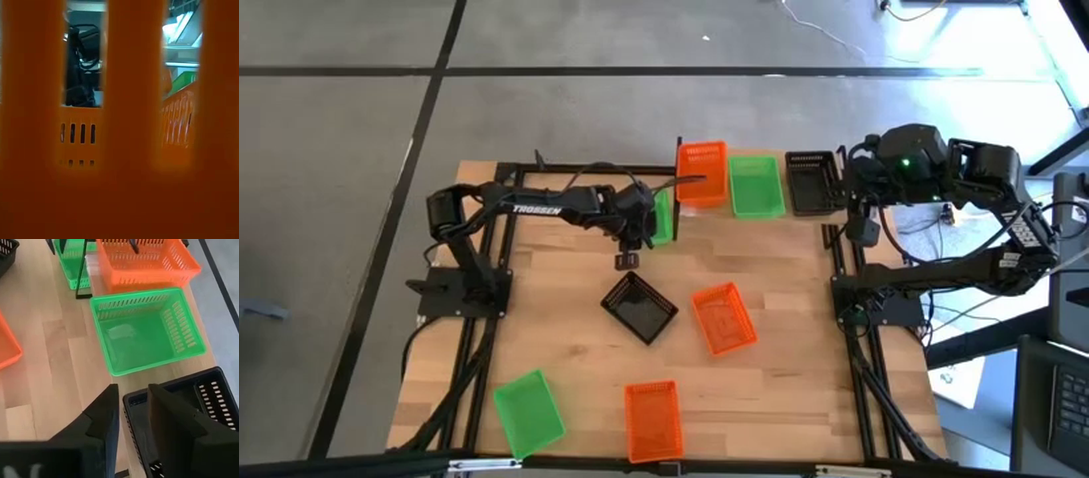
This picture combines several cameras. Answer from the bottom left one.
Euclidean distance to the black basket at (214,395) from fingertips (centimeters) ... 26
